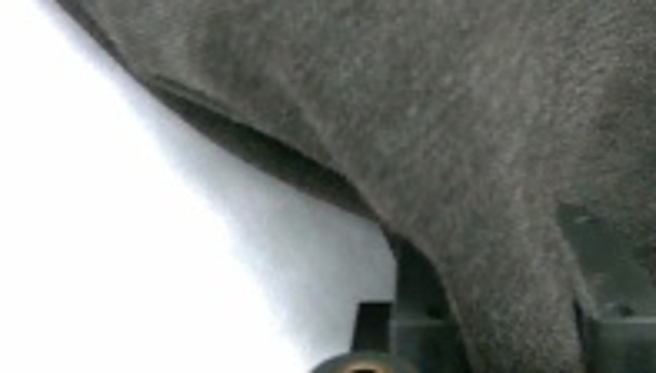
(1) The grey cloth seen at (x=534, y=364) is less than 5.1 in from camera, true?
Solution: yes
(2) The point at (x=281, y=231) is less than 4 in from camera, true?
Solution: no
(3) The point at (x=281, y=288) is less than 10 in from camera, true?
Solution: yes
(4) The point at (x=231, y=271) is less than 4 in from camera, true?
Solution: no
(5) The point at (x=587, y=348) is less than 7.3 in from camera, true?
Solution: yes
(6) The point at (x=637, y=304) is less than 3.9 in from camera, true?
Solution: yes
